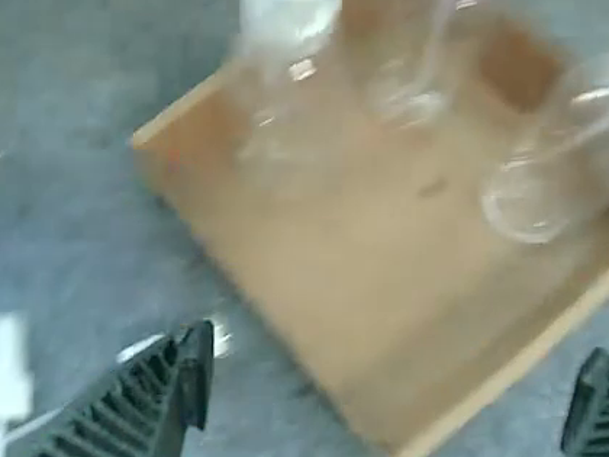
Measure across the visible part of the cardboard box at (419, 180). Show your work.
Actual size ~ 15.9 cm
Opposite edges: (261, 311), (565, 60)
Apparent size = sqrt((565 - 261)**2 + (311 - 60)**2) = 394 px
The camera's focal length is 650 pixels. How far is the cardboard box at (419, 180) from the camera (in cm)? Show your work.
Distance from the camera = focal length * actual size / apparent size = 650 * 15.9 / 394 = 26.2 cm
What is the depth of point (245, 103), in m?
0.282
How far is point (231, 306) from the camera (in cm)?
27.6
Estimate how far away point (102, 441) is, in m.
0.097
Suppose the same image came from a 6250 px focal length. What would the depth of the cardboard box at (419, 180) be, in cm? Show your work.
Distance from the camera = focal length * actual size / apparent size = 6250 * 15.9 / 394 = 252.2 cm
